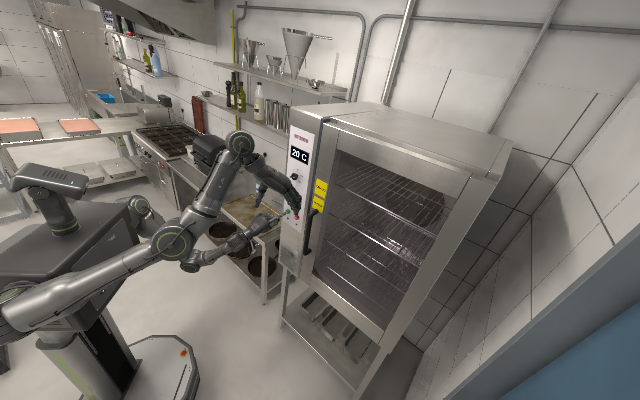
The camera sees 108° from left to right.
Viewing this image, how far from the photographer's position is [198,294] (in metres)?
2.199

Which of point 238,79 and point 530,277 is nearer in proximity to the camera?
point 530,277

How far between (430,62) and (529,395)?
4.855ft

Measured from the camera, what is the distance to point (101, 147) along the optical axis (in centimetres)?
434.0

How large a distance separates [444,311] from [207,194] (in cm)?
190.8

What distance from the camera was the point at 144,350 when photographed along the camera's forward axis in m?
1.540

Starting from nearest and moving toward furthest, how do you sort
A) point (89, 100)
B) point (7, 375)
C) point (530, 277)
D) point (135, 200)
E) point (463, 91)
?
point (530, 277), point (135, 200), point (463, 91), point (7, 375), point (89, 100)

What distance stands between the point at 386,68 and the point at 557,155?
1013mm

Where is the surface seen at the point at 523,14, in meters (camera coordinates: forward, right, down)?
(1.037, 0.907, -0.827)

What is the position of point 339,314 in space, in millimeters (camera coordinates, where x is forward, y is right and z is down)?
(2023, 170, 996)

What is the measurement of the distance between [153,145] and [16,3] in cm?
602.6

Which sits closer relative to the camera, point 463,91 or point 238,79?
point 463,91

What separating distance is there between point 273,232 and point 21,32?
803.1cm

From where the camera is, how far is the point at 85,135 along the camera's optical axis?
2755 mm

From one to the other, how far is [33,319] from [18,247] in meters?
0.284

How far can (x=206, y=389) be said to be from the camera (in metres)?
1.622

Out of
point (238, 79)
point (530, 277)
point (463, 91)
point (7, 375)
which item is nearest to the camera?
point (530, 277)

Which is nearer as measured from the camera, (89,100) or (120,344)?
(120,344)

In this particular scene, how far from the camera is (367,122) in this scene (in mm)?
999

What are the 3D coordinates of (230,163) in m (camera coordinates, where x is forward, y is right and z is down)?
(0.642, -0.247, -0.101)

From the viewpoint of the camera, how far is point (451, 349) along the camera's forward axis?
1294 mm

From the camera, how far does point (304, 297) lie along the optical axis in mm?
2115

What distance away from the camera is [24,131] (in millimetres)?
2397
